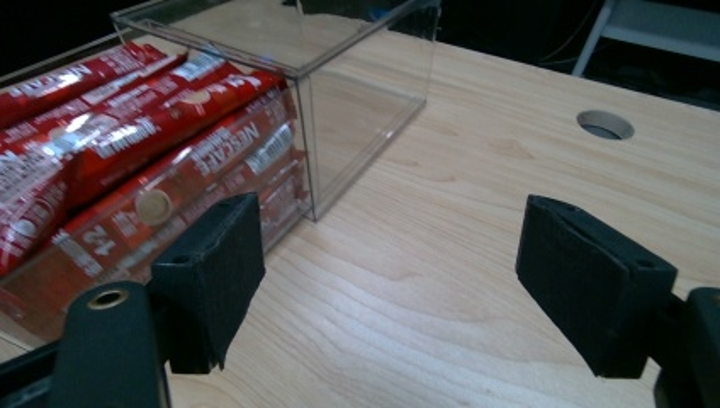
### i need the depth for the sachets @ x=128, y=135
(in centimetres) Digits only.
14.5

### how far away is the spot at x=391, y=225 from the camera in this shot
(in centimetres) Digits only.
26.0

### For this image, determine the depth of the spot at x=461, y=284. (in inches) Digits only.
8.9

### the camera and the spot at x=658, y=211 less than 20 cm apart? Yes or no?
No

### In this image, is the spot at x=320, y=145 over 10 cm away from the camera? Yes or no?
Yes

